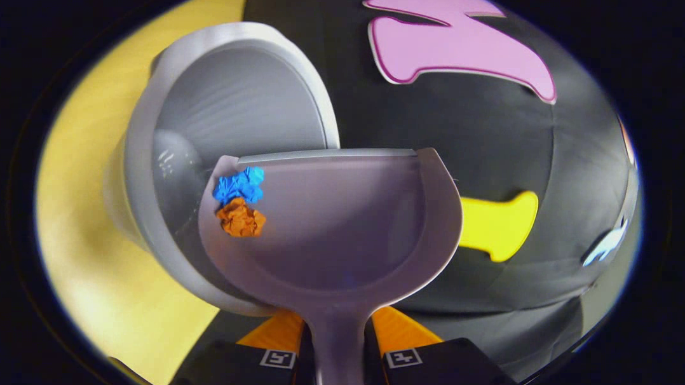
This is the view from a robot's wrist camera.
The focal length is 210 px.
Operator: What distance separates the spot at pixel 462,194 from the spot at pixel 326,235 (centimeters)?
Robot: I get 29.3 cm.
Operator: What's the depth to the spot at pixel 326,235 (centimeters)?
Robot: The spot at pixel 326,235 sits about 17.3 cm away.
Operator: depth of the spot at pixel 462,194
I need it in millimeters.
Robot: It's roughly 335 mm from the lens.
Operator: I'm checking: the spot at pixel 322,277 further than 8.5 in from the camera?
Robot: no
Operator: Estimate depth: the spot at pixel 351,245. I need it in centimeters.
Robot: Roughly 16.9 cm.
